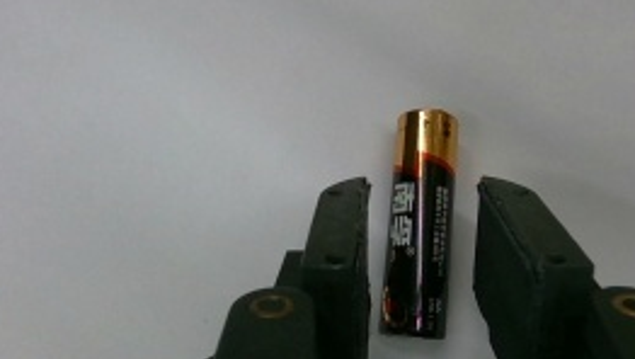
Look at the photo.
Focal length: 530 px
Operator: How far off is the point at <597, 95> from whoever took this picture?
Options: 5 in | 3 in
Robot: 5 in
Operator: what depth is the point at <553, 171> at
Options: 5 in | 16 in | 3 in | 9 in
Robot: 5 in
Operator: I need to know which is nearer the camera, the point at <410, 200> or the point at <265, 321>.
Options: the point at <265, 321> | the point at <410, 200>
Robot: the point at <265, 321>
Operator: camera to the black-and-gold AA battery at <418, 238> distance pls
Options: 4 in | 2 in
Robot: 4 in
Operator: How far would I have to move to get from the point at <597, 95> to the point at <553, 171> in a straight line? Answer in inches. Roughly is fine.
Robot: 1 in
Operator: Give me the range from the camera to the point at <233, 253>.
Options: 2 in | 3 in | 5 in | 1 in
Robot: 5 in
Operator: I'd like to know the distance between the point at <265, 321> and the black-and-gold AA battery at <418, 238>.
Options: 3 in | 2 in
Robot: 2 in
